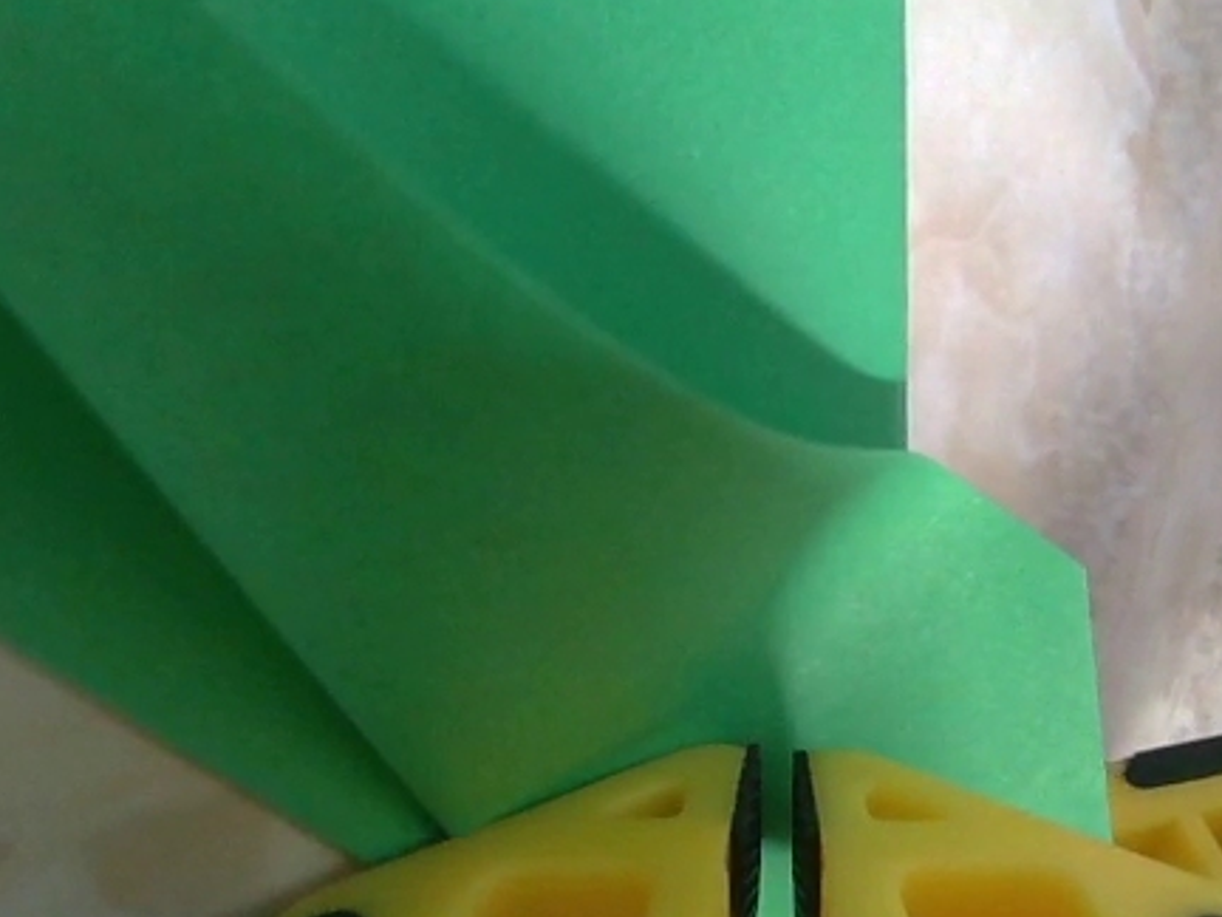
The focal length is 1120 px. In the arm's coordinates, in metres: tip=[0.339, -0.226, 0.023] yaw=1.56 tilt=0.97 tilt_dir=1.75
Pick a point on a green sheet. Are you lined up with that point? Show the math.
Green sheet: at (420, 349)
Spot straight below the gripper: (777, 800)
Error right in the picture ≈ -0.025 m
Error up in the picture ≈ 0.044 m
Picture right, in the arm's axes = (cos(yaw), sin(yaw)) = (cos(1.56), sin(1.56)) = (0.011, 1.000)
Picture up, in the arm's axes = (-sin(yaw), cos(yaw)) = (-1.000, 0.011)
Move = error right × picture right + error up × picture up = -0.025 × (0.011, 1.000) + 0.044 × (-1.000, 0.011) = (-0.044, -0.025) m
Goal = tip + move = (0.339, -0.226) + (-0.044, -0.025) = (0.295, -0.251) m
Distance to move = √((-0.044)² + (-0.025)²) = 0.051 m
Lined up (within 0.02 m)? 0.051 ≥ 0.02, so no
